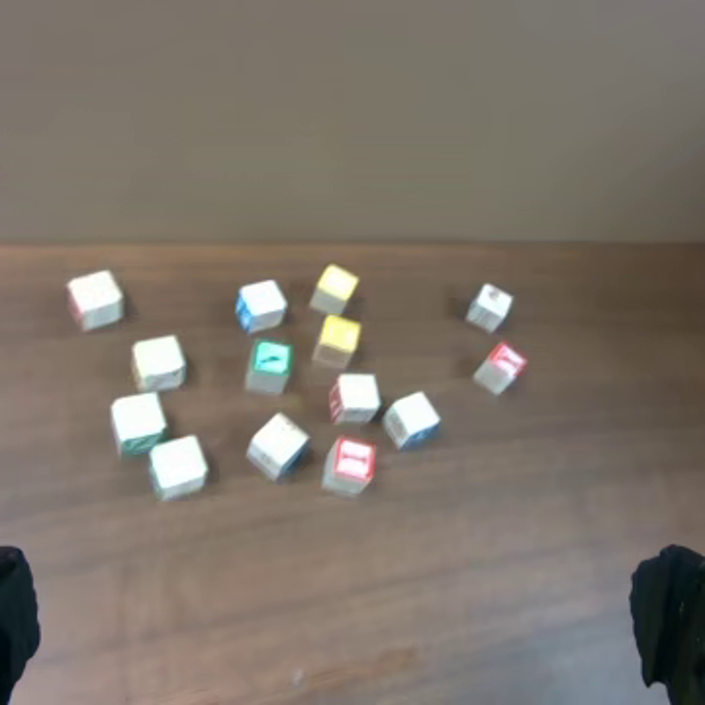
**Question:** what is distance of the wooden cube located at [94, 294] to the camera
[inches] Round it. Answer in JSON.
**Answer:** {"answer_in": 19}

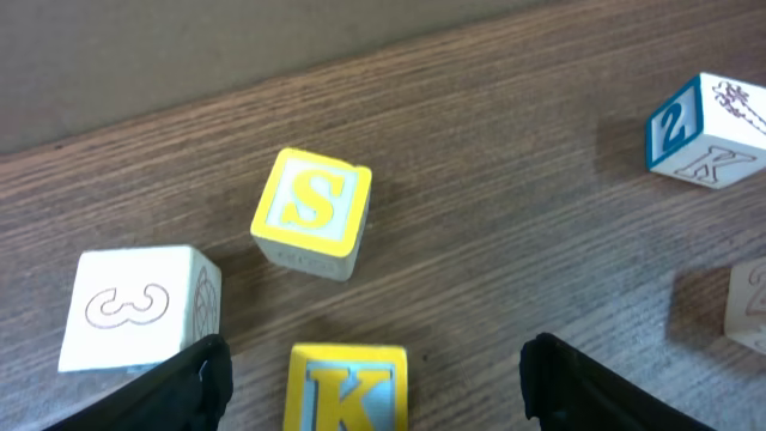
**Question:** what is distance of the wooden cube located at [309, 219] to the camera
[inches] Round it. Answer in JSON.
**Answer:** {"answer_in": 5}

